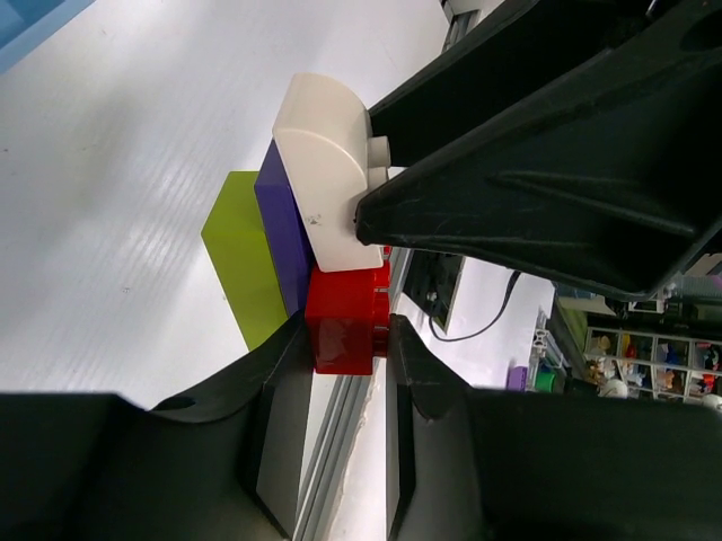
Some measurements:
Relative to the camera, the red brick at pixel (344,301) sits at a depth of 128 mm.
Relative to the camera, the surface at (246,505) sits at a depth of 73 mm.
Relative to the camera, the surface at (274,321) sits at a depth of 151 mm.
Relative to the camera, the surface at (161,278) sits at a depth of 245 mm.
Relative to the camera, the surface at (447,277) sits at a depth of 510 mm.
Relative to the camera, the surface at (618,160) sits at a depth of 99 mm.
